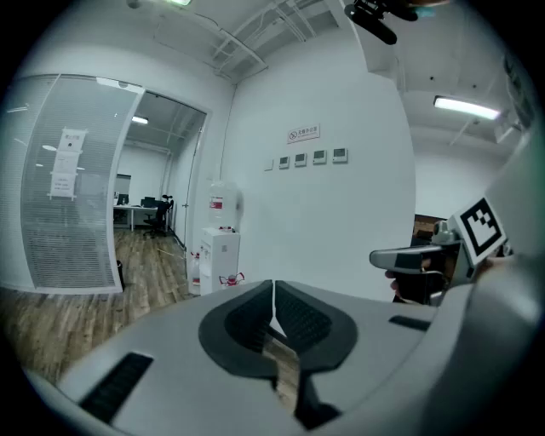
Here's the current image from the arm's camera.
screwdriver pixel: screwdriver not found
